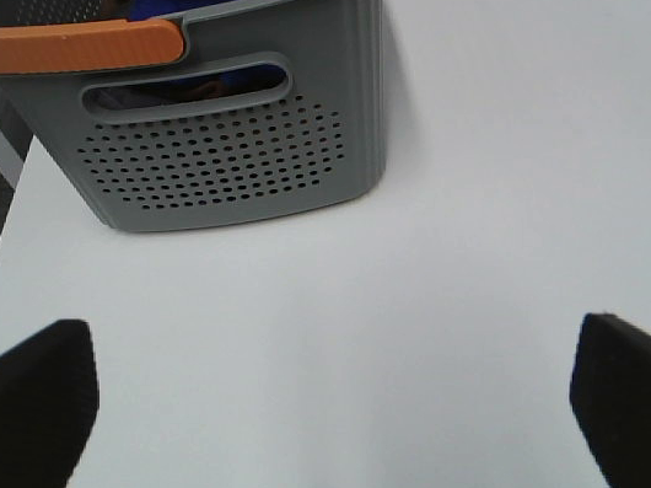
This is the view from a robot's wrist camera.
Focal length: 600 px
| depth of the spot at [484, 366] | 15 inches |
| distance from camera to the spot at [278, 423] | 15 inches |
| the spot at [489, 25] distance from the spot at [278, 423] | 17 inches |
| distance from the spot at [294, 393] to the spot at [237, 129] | 7 inches |
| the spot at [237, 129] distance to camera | 15 inches |
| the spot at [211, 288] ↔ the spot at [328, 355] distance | 4 inches |
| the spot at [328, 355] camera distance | 16 inches |
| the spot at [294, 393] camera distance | 15 inches |
